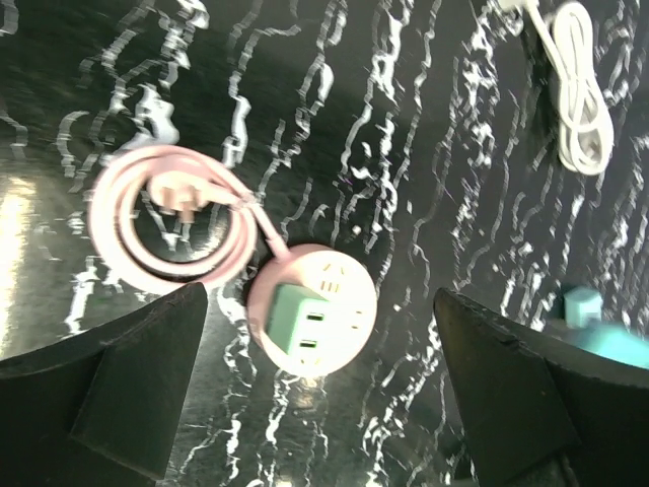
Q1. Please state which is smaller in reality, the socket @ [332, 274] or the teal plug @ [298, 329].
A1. The teal plug

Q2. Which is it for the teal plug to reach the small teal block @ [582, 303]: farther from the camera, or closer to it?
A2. Farther

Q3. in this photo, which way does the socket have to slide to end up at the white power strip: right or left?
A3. Right

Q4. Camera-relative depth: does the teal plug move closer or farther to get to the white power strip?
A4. Farther

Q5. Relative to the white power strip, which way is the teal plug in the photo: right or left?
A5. Left

